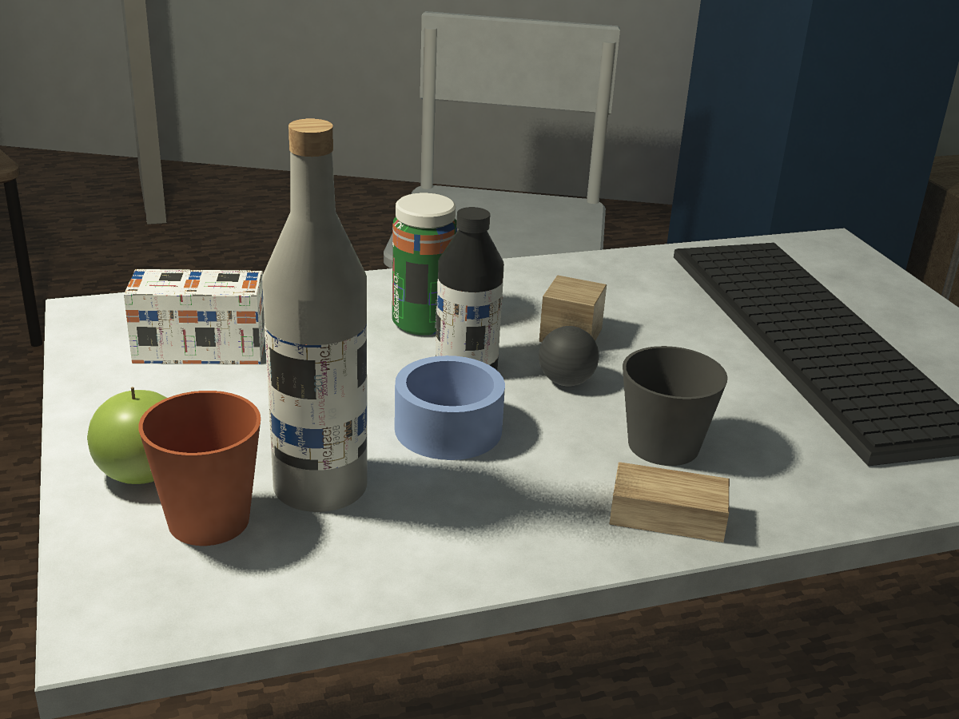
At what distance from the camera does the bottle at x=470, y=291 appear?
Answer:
Approx. 103.6 centimeters
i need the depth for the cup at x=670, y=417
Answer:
Approx. 94.3 centimeters
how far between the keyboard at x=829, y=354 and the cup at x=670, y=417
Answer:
Approx. 27.0 centimeters
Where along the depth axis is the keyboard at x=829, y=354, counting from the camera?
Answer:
Approx. 113.0 centimeters
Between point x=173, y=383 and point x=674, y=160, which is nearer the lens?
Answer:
Point x=173, y=383
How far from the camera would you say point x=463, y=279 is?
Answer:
Approx. 103.0 centimeters
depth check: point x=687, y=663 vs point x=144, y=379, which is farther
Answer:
Point x=687, y=663
